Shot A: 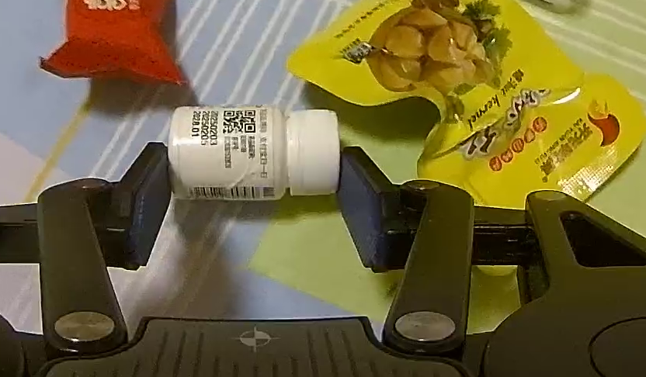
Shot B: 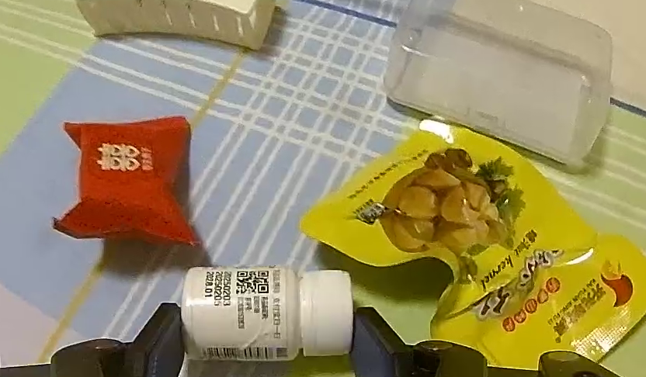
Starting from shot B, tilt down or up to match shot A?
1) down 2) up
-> 1
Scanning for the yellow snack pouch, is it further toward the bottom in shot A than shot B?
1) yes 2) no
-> 2
